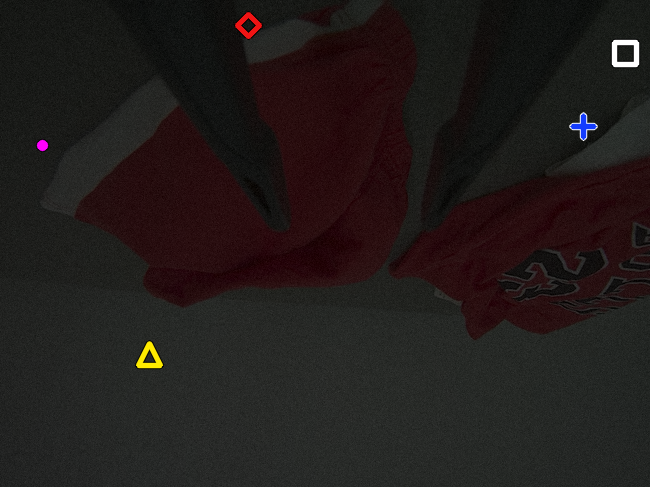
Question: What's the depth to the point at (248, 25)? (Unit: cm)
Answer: 16.5 cm

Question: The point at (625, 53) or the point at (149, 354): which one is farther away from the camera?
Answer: the point at (149, 354)

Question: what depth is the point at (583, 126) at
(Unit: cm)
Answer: 17.2 cm

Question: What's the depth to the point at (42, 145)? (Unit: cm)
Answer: 25.0 cm

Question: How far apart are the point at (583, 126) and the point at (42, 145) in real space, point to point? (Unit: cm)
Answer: 35.3 cm

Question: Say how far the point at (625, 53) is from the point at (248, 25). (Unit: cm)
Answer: 18.2 cm

